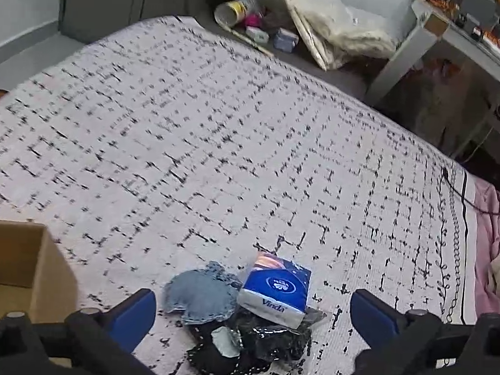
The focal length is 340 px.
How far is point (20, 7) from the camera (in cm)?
97.7
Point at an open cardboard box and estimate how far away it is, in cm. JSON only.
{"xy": [44, 269], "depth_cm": 17.3}
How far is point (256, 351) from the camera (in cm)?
25.1
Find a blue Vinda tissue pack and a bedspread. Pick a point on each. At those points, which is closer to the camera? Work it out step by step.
Blue Vinda tissue pack: pixel (276, 289), depth ≈ 25.8 cm
Bedspread: pixel (213, 137), depth ≈ 41.7 cm
Compare the depths: 25.8 < 41.7
Closer to the camera: blue Vinda tissue pack
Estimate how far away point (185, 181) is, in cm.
36.0
